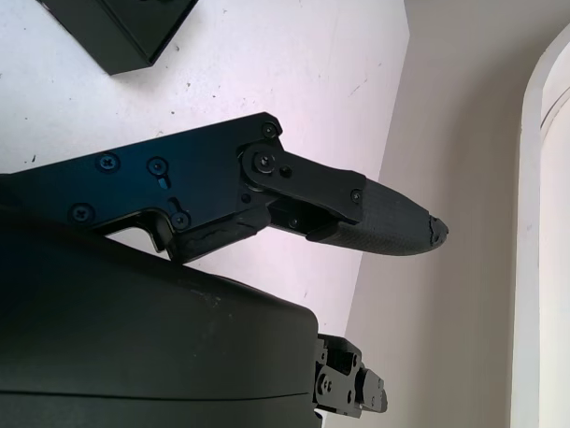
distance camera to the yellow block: No yellow block in view.
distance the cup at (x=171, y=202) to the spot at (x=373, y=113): No cup in this image.
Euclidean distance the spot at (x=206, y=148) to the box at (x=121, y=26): 0.156 m.
